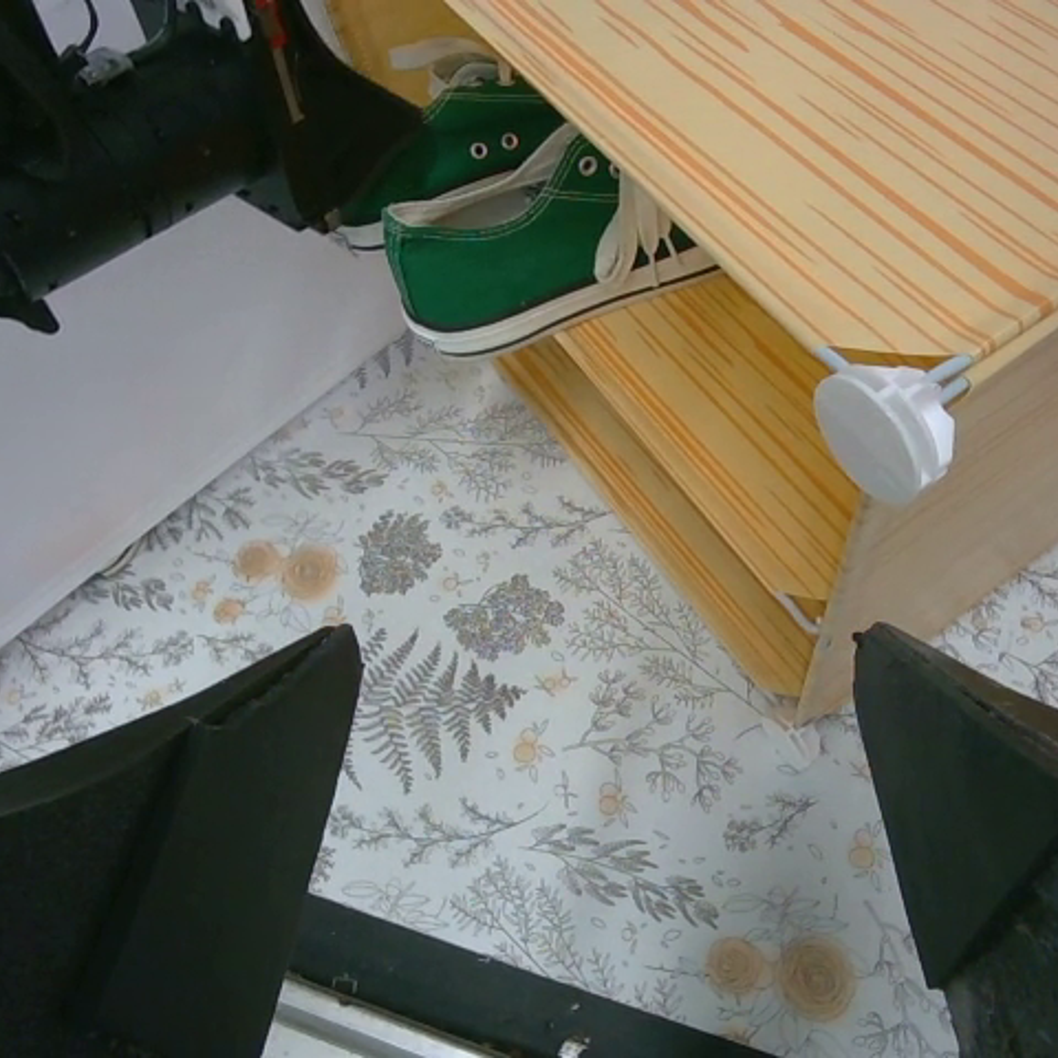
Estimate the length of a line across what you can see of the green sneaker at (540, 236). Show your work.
True span ≈ 7.6 cm
Edge pixels: (516, 172), (573, 323)
Span in the image = √((573 - 516)² + (323 - 172)²) = 161 px
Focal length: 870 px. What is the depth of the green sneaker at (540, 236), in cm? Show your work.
Distance = focal length · true span / span in the image = 870 · 7.6 / 161 = 41.1 cm
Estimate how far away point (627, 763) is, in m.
0.493
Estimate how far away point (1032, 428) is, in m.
0.272
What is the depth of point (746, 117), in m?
0.260
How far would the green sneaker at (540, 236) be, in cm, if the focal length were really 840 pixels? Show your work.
Distance = focal length · true span / span in the image = 840 · 7.6 / 161 = 39.7 cm
